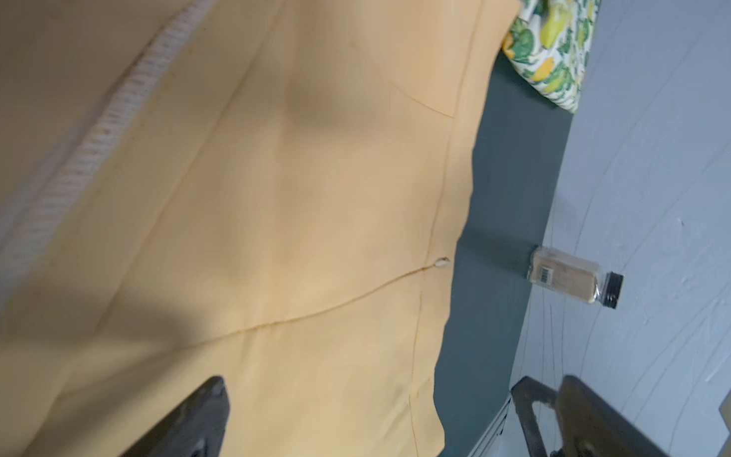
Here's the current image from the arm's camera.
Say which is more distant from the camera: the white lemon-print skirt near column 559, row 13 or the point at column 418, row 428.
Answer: the point at column 418, row 428
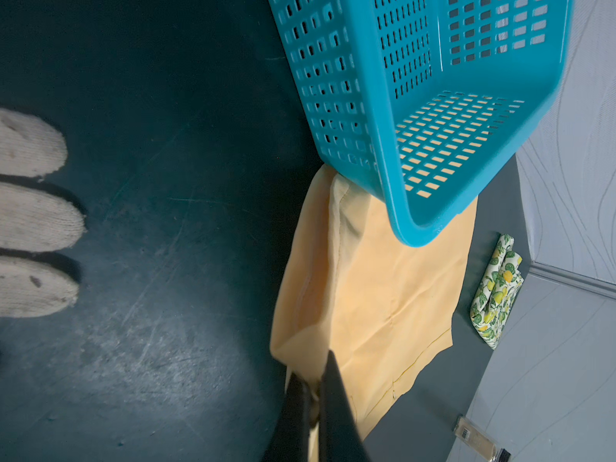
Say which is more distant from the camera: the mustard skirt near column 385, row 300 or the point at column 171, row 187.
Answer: the mustard skirt near column 385, row 300
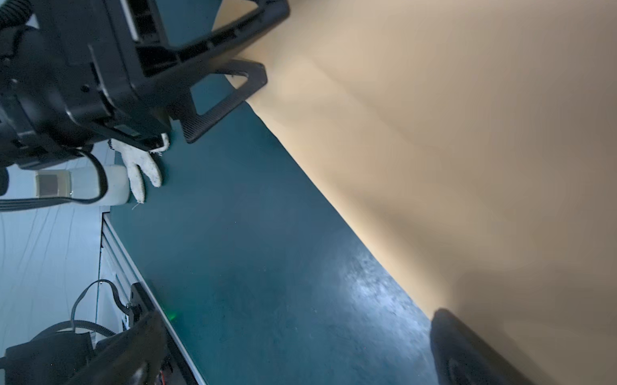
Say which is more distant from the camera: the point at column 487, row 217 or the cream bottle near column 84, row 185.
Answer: the cream bottle near column 84, row 185
